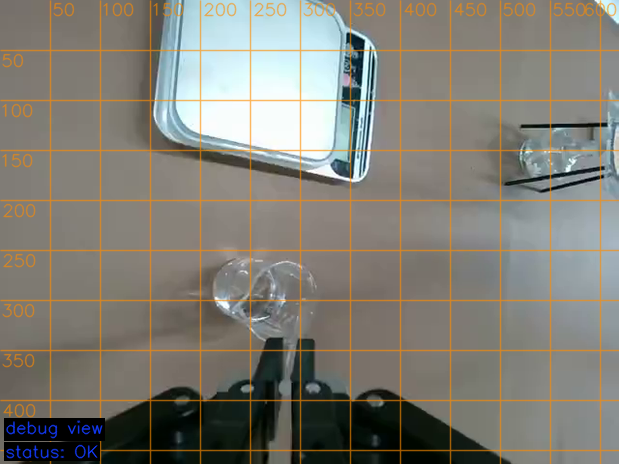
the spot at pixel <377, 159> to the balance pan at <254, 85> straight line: 169 mm
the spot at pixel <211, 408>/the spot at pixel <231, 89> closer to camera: the spot at pixel <211, 408>
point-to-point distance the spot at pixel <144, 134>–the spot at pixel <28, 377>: 182 mm
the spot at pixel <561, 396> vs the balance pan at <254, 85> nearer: the balance pan at <254, 85>
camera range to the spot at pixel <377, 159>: 408 mm
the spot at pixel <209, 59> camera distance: 269 mm
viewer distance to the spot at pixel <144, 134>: 278 mm
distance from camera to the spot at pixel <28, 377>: 242 mm
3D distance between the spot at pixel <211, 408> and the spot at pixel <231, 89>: 236 mm
